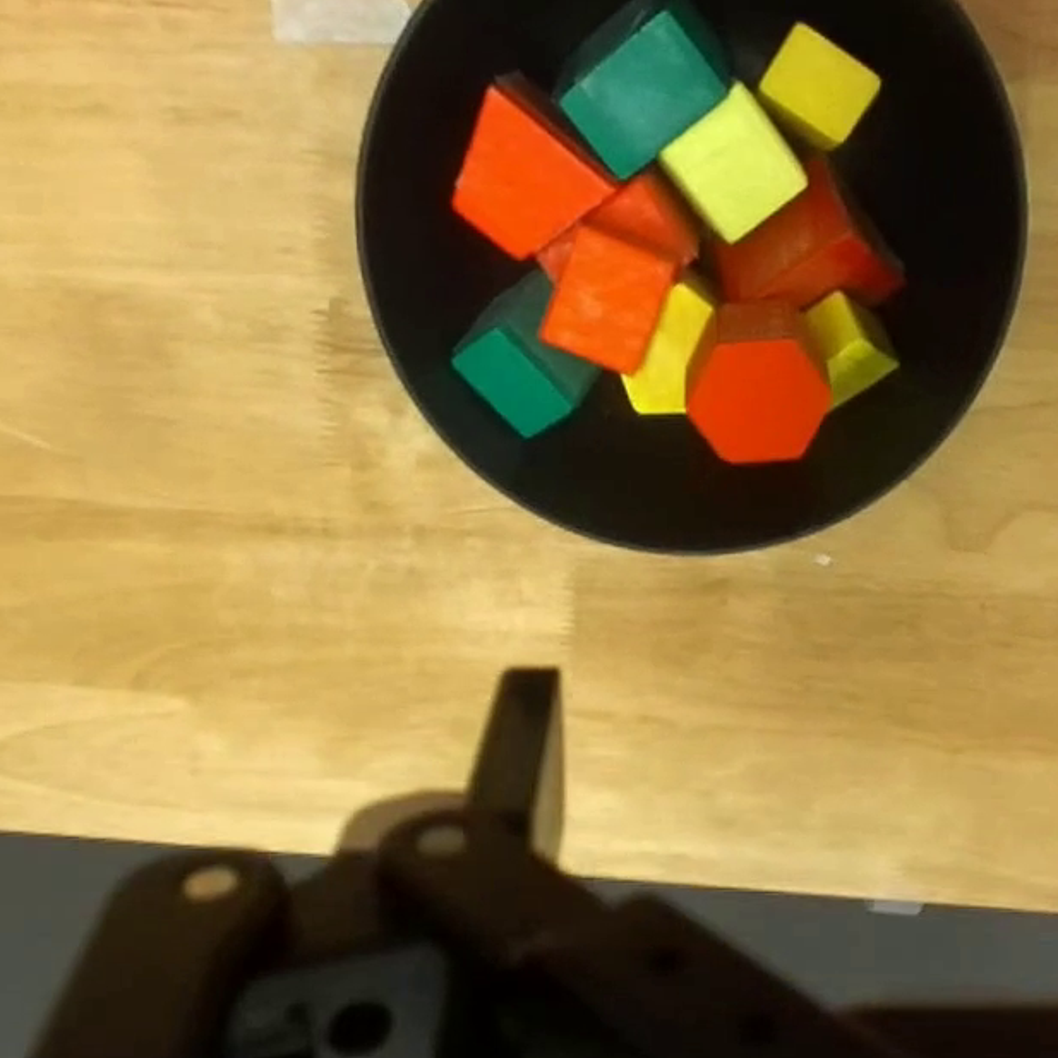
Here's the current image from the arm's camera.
Would a robot be mistaken if it reported that the orange block located at (x=534, y=180) appears right of the bright orange-red block located at (x=762, y=400) in the camera image?
(1) no
(2) yes
(2)
A gripper sweeps horizontally across the image from the left edge to the right edge. Which does it pass first, the red block located at (x=815, y=254) or the orange block located at (x=534, y=180)?
(1) the orange block
(2) the red block
(1)
The red block located at (x=815, y=254) sits toward which compass direction, west or east, if this photo was taken with the camera level and looking north?
(1) west
(2) east
(2)
Would the orange block located at (x=534, y=180) have a bigger row number than the bright orange-red block located at (x=762, y=400) in an image array where row 0 is the top?
(1) no
(2) yes
(1)
